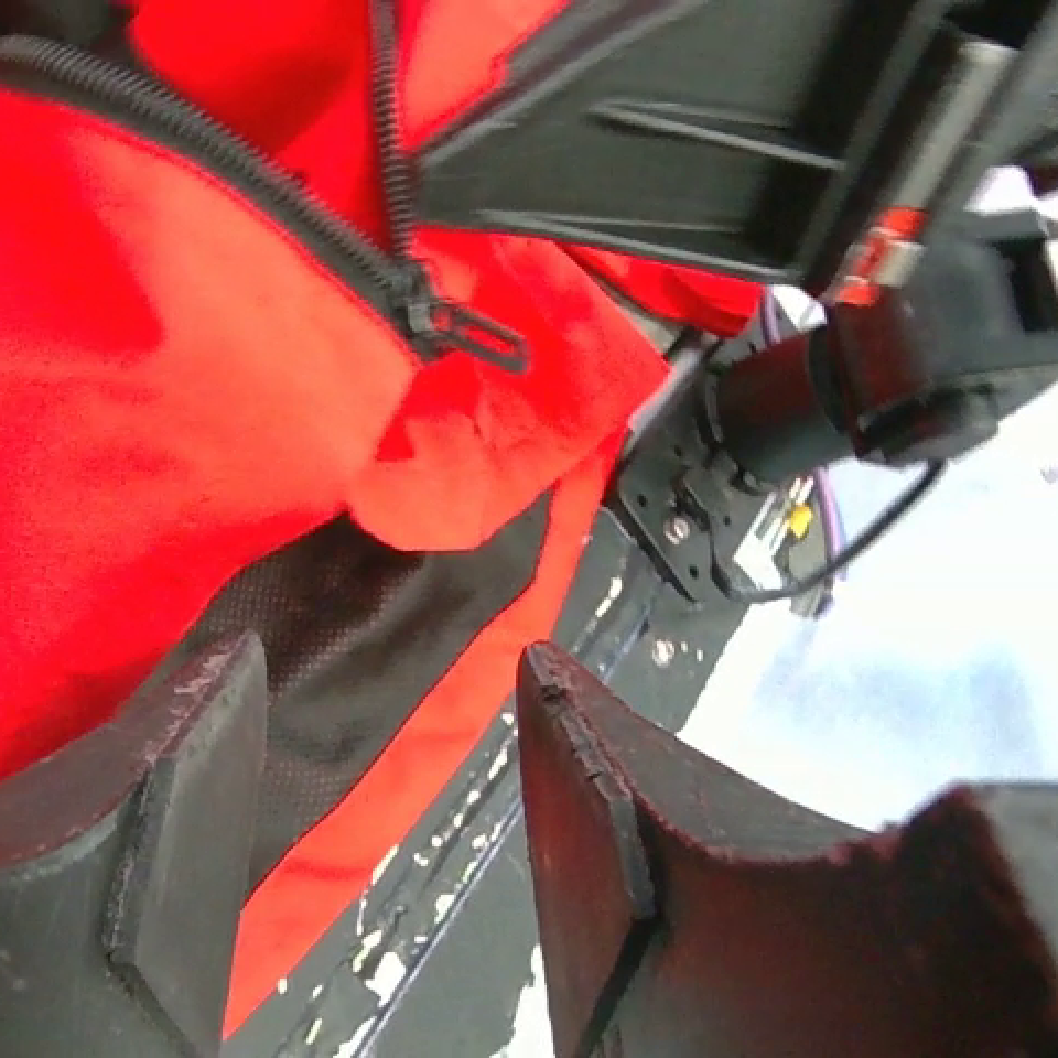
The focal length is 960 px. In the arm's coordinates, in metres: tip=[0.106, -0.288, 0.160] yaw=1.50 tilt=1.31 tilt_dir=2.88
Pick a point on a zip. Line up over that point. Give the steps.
Zip: at (42, 67)
Spot straight below the gripper: (101, 756)
Error right in the image: about -0.066 m
Error up in the image: about 0.077 m
Image right, in the arm's axes = (cos(yaw), sin(yaw)) = (cos(1.50), sin(1.50)) = (0.071, 0.997)
Image up, in the arm's axes = (-sin(yaw), cos(yaw)) = (-0.997, 0.071)
Move = error right * image right + error up * image up = -0.066 * (0.071, 0.997) + 0.077 * (-0.997, 0.071) = (-0.081, -0.060) m
Target = tip + move = (0.106, -0.288) + (-0.081, -0.060) = (0.025, -0.348) m
Length of the move = sqrt((-0.081)^2 + (-0.060)^2) = 0.101 m
Lined up to begin with (within 0.02 m)? 0.101 >= 0.02, so no
